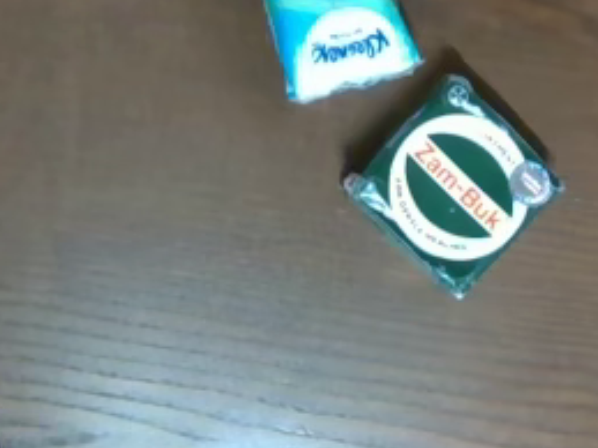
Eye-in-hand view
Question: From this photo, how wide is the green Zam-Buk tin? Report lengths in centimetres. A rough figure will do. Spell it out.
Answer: six centimetres

